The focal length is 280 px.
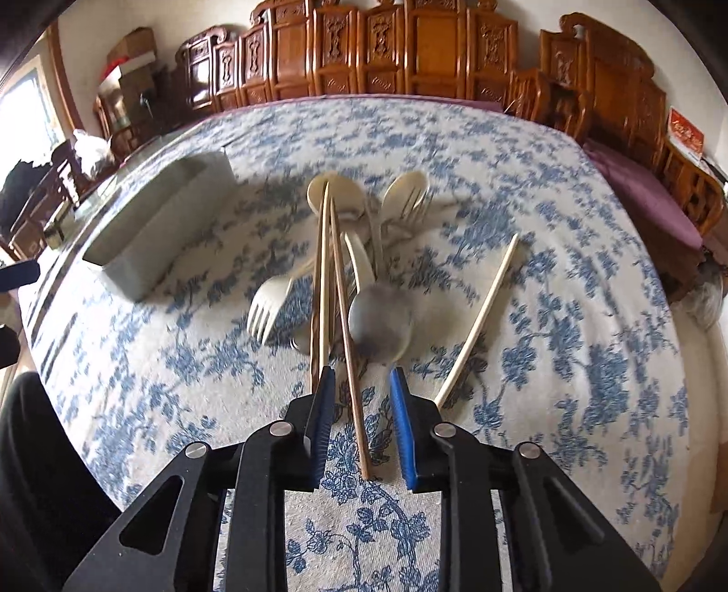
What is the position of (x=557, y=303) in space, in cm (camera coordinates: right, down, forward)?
(15.2, -0.3, 18.0)

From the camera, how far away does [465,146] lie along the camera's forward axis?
342 millimetres

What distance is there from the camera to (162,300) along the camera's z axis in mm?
214

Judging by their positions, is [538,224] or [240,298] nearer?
[240,298]

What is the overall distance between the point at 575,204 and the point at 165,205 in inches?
18.17

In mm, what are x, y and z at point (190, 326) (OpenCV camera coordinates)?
(-138, 15, 194)

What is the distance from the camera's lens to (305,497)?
12.3 cm

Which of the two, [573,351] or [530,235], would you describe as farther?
[530,235]

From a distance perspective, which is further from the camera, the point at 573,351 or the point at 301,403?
the point at 573,351

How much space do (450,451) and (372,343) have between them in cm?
10.5

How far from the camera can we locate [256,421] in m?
0.150

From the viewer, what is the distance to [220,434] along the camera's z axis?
0.476ft

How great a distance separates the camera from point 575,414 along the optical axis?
13.1 centimetres

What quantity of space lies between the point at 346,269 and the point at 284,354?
7.3 cm

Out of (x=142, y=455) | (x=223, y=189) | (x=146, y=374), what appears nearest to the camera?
(x=142, y=455)

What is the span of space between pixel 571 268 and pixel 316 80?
1406 millimetres

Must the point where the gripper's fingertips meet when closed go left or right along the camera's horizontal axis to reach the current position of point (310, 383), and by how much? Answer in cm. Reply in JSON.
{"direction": "left", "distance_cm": 3.3}

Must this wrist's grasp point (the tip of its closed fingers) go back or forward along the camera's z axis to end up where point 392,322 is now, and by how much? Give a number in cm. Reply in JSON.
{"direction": "forward", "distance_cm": 4.3}

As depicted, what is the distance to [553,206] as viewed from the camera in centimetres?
25.2

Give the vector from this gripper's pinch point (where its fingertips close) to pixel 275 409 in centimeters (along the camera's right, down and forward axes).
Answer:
(-5.3, 2.4, 2.5)

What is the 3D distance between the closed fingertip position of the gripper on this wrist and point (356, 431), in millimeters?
30

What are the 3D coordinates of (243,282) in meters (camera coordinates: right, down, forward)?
(-0.098, -0.020, 0.216)

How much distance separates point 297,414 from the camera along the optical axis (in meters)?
0.086

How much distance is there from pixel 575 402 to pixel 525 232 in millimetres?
162

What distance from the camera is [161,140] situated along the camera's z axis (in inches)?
26.98

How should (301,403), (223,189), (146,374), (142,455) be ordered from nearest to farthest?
(301,403)
(142,455)
(146,374)
(223,189)

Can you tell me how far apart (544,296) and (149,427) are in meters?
0.313
